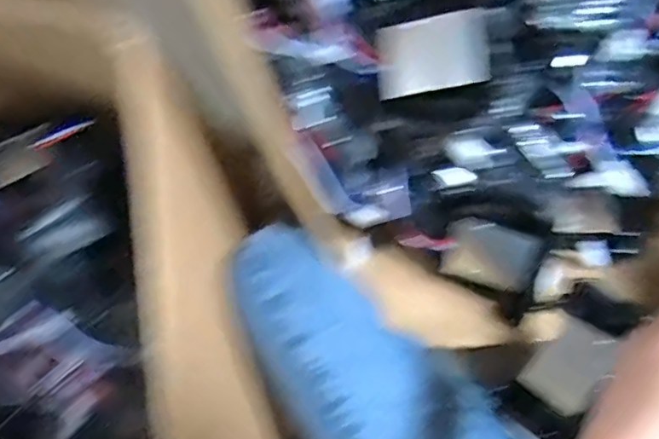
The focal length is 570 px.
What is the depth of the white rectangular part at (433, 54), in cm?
49.1
